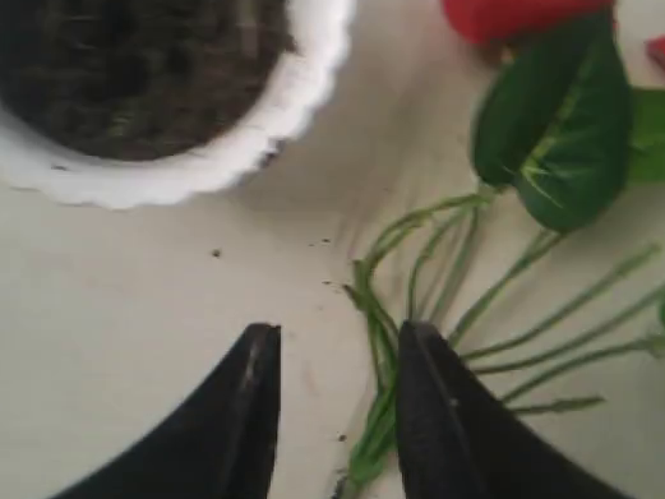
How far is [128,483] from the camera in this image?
70 millimetres

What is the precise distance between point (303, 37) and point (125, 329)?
0.145 m

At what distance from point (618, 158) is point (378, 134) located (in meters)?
0.102

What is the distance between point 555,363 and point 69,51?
26.9 centimetres

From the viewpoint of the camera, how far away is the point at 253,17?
7.98 inches

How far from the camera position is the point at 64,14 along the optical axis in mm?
195

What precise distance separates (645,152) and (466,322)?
0.113 meters

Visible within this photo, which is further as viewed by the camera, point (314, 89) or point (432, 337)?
point (314, 89)

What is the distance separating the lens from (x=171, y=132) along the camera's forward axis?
0.208m

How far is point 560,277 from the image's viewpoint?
0.326 meters

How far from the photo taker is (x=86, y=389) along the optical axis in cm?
26.6

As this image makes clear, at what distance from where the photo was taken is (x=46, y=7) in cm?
19.3

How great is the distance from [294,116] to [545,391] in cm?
21.9

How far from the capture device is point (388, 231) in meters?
0.294

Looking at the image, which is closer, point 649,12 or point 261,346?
point 261,346

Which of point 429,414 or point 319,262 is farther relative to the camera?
point 319,262

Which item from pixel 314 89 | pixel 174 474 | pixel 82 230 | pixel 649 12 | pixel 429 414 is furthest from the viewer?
pixel 649 12

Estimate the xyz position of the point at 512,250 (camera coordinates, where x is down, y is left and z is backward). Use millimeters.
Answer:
(1, -90, -315)

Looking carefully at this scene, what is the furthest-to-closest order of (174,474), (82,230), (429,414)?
(82,230) → (429,414) → (174,474)

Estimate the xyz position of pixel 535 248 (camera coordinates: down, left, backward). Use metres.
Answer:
(-0.001, -0.103, -0.318)

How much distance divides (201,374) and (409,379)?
0.614 ft

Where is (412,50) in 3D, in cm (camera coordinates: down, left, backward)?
(-9.2, -3.7, -28.5)

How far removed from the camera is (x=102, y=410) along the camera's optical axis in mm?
269
